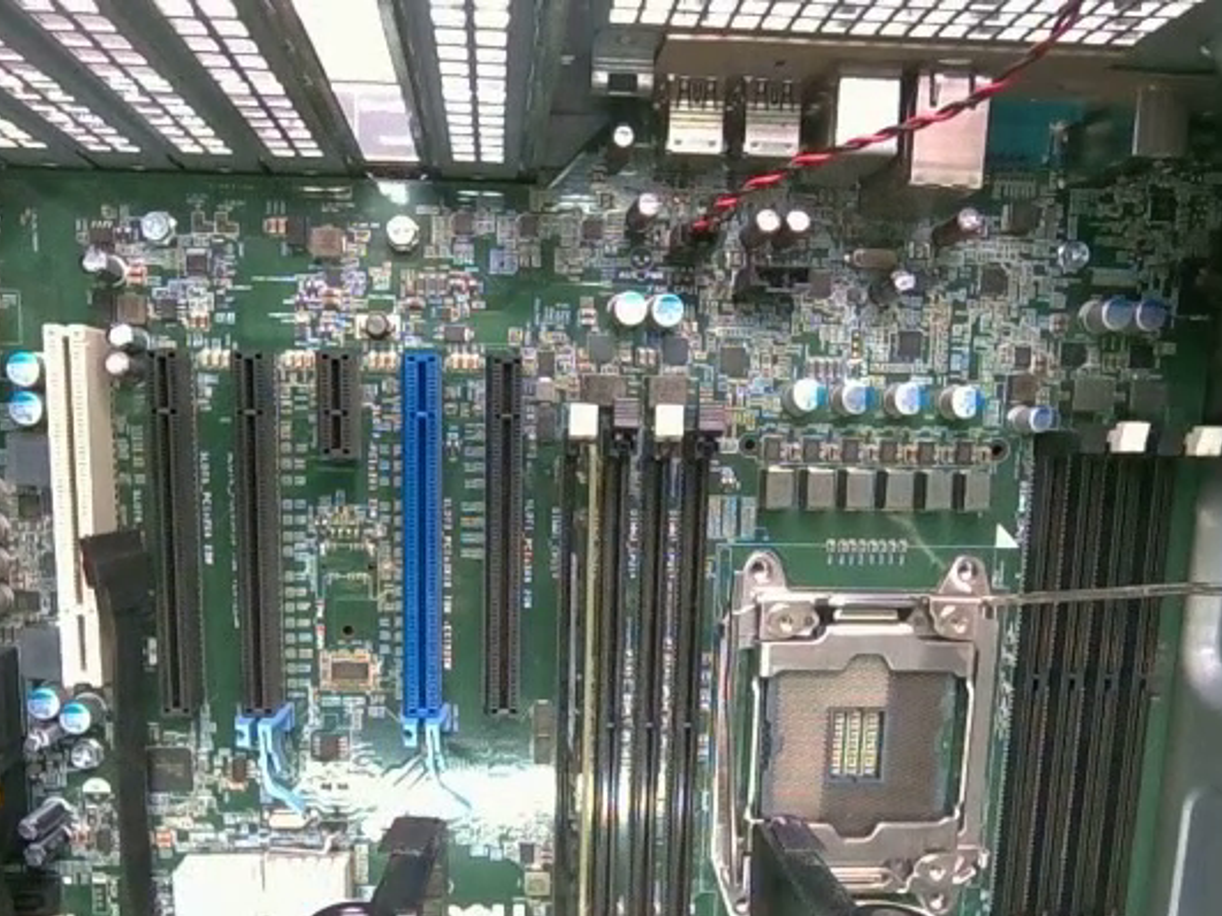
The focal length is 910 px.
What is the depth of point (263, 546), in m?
0.229
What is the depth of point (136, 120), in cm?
18.7
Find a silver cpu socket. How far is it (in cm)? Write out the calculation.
Pixel: (857, 742)
Edge pixels: (714, 734), (987, 740)
Size in the image = sqrt((987 - 714)**2 + (740 - 734)**2) = 273 px
Real size ~ 7.7 cm
Distance = focal length * real size / size in the image = 910 * 7.7 / 273 = 25.7 cm
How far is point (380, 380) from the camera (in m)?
0.229
